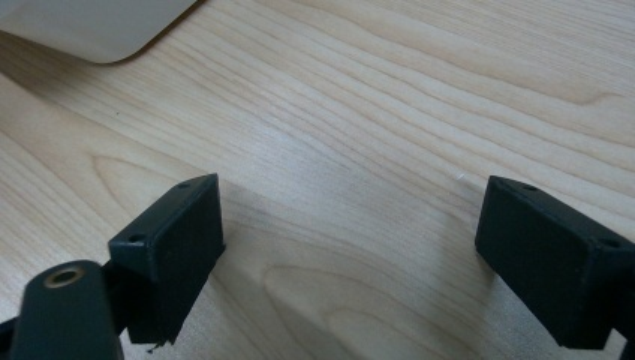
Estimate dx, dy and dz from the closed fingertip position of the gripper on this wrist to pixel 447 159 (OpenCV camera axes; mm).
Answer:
(37, -14, 2)

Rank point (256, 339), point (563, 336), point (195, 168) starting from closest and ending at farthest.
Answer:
point (563, 336), point (256, 339), point (195, 168)

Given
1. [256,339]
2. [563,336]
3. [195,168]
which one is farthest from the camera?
[195,168]

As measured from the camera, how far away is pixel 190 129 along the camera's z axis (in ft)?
0.400

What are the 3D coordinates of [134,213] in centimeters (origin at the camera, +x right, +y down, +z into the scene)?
(-6.0, 1.1, 10.6)

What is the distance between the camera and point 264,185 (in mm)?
111

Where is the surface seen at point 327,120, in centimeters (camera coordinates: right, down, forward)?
(0.4, -2.2, 12.3)

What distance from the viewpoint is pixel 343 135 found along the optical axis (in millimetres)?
120

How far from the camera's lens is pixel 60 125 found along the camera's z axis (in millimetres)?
124

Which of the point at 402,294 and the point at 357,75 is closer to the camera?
the point at 402,294

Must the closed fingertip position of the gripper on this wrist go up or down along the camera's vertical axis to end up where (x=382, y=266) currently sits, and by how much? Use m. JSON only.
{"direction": "down", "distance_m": 0.019}

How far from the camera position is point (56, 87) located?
5.24 inches

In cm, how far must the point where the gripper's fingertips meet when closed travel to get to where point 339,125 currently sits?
2.8

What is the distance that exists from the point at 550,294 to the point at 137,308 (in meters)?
0.082

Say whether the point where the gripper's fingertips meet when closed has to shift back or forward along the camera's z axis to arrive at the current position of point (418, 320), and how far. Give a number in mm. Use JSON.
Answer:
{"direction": "back", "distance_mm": 22}

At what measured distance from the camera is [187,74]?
0.135 metres

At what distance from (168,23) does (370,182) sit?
0.115 m

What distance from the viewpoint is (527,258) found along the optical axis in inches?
2.86

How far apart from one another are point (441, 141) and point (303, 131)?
50 millimetres

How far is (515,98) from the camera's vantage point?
127 mm

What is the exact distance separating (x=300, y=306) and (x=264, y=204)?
0.112ft

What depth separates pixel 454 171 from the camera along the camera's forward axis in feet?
0.367

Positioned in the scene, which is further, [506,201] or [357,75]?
[357,75]

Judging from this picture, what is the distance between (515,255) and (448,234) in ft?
0.085

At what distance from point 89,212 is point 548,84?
17.7 cm

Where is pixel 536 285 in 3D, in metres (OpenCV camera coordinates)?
(0.048, 0.023, 0.071)

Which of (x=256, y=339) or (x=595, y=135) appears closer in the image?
(x=256, y=339)
